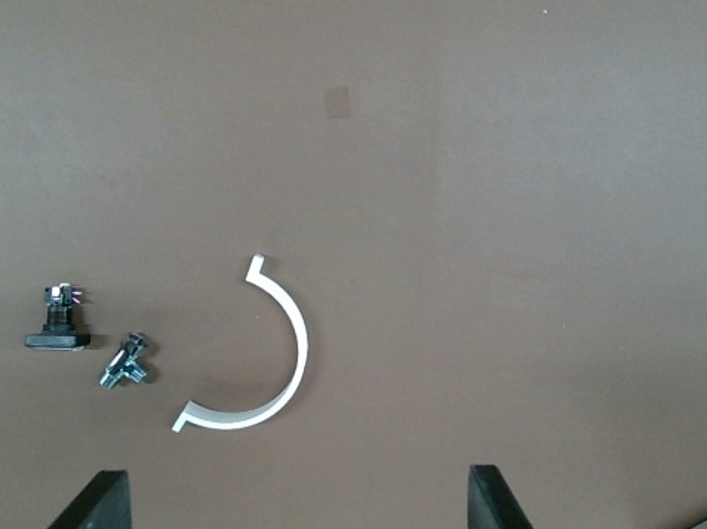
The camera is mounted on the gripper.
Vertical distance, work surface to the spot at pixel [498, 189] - 0.0 in
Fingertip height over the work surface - 16.1 in
